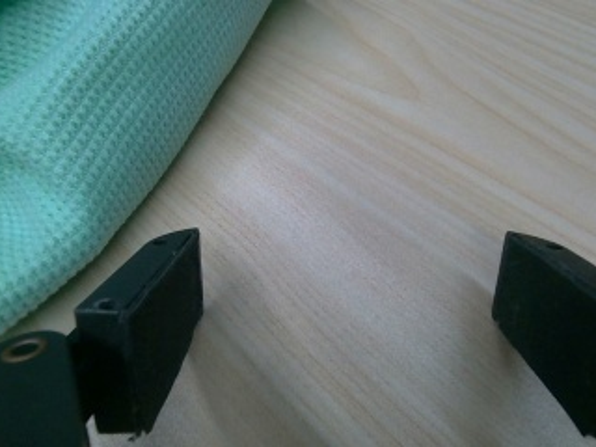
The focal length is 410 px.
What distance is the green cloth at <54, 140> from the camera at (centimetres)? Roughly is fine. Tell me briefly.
The distance between the lens and the green cloth at <54, 140> is 10 centimetres.
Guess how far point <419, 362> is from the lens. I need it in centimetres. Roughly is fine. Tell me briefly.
The distance between the lens and point <419, 362> is 10 centimetres.
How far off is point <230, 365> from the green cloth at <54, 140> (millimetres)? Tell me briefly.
The distance of the green cloth at <54, 140> from point <230, 365> is about 70 millimetres.
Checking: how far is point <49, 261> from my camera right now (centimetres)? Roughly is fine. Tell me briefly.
Point <49, 261> is at a depth of 9 centimetres.
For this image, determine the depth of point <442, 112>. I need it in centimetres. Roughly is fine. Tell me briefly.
The z-distance from the camera to point <442, 112> is 14 centimetres.
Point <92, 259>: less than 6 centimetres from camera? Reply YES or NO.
NO
